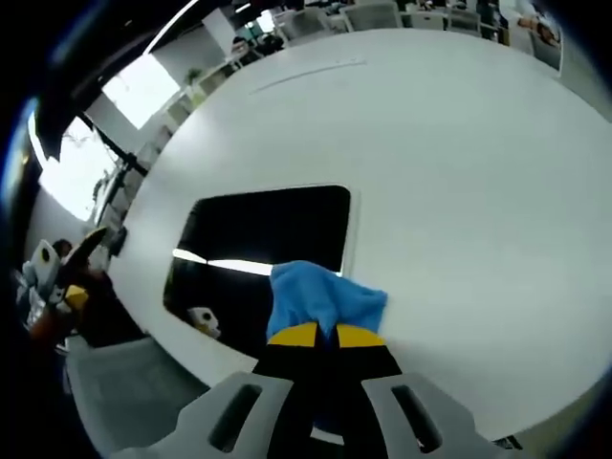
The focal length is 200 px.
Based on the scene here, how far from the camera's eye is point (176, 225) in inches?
10.43

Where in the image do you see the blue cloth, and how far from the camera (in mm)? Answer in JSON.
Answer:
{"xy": [319, 299], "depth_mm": 117}

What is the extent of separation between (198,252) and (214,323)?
0.090 metres

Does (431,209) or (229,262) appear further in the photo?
(229,262)

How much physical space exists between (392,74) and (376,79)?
4.2 centimetres

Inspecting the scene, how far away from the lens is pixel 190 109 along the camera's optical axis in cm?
344.2

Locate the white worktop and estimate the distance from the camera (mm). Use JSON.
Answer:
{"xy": [459, 163], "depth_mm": 150}

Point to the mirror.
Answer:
(264, 239)

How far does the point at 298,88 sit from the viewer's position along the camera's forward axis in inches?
13.06

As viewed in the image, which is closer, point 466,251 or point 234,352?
point 466,251

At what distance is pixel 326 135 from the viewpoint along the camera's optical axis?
225 mm

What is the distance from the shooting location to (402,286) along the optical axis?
0.129 m

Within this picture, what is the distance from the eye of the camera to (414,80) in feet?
0.766

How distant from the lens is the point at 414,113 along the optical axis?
197 millimetres

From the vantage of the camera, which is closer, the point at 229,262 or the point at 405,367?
the point at 405,367

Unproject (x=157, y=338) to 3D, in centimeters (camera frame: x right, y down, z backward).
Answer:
(-22.1, 14.7, -18.6)

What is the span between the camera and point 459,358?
91 mm

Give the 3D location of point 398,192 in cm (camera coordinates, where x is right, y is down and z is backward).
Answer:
(7.0, -3.5, -16.0)

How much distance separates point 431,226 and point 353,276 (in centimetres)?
7.3

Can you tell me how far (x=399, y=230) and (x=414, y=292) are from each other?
4.8 cm
